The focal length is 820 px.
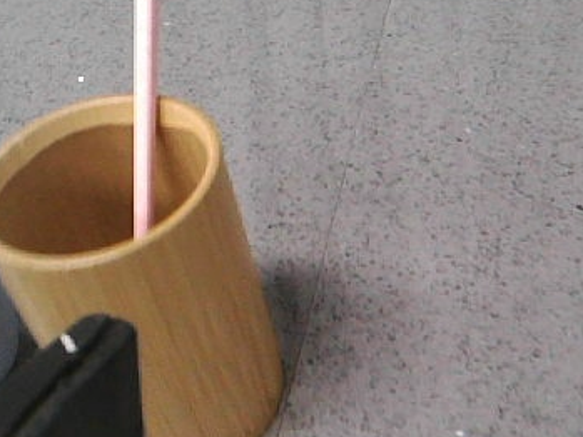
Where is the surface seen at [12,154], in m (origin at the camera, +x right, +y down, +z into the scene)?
(-0.096, -0.023, 0.293)

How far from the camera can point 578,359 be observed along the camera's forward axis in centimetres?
34.4

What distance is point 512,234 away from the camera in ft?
1.30

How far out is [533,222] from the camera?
399 millimetres

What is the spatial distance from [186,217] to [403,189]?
0.20 m

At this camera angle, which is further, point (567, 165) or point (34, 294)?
point (567, 165)

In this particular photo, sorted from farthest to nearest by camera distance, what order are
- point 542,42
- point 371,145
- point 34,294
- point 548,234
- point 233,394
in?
point 542,42, point 371,145, point 548,234, point 233,394, point 34,294

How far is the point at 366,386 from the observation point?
354 millimetres

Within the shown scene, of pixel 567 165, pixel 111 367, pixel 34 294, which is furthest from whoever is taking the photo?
pixel 567 165

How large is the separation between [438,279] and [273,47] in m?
0.23

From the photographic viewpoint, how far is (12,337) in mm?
386

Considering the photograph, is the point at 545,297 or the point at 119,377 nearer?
the point at 119,377

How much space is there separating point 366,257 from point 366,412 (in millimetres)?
83

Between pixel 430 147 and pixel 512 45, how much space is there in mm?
106

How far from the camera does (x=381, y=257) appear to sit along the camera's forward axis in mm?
400

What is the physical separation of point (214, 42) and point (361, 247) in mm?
218

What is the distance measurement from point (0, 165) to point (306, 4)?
330mm

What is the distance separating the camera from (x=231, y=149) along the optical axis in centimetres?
47.4

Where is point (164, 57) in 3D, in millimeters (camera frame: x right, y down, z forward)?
(-85, -108, 551)

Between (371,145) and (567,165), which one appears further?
(371,145)

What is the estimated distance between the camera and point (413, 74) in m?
0.50

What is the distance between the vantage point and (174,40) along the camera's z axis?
1.849ft

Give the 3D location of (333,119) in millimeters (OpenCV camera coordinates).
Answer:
(24, -58, 479)
